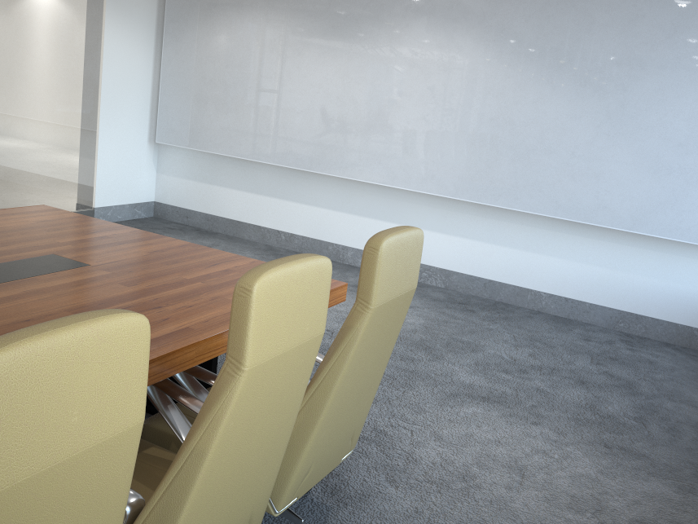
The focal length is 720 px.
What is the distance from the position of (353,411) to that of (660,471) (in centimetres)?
218

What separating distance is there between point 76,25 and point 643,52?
5.64 meters

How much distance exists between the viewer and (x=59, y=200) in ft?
25.9

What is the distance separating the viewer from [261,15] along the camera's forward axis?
790cm

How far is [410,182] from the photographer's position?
7.39 m

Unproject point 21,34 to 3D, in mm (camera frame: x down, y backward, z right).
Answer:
(-2227, -7027, -3208)

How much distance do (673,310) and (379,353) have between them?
4.67m

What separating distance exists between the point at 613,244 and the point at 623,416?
92.8 inches

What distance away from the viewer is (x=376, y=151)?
7512mm

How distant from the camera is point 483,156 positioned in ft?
23.0

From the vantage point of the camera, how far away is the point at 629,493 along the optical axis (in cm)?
388

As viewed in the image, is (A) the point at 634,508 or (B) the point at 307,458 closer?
(B) the point at 307,458

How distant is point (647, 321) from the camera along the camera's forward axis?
22.2ft

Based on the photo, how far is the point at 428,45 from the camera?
7.09m

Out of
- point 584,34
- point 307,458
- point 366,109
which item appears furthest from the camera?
point 366,109

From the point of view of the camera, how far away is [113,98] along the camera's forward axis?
27.1ft

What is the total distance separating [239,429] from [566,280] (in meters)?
5.56

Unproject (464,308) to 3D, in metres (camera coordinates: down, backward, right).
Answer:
(0.45, -6.96, 1.11)

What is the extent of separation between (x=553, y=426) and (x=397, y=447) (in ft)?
3.78

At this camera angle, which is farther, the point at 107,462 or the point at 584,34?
the point at 584,34

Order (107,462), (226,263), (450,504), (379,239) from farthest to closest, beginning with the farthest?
1. (226,263)
2. (450,504)
3. (379,239)
4. (107,462)

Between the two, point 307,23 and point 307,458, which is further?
point 307,23

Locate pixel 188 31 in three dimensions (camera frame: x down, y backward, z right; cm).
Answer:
(-269, -836, -187)
